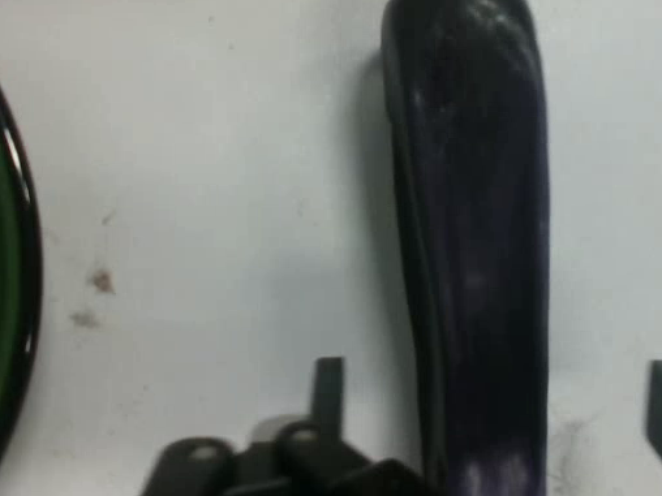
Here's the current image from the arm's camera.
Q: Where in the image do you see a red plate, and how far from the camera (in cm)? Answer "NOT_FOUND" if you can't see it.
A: NOT_FOUND
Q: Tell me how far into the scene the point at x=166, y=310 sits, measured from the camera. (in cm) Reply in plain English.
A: 22.9 cm, roughly.
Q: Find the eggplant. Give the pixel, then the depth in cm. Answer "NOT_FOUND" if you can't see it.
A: x=474, y=233, 20.9 cm
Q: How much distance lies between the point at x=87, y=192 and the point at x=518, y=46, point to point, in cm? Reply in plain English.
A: roughly 12.8 cm
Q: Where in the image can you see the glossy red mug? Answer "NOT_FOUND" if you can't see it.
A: NOT_FOUND
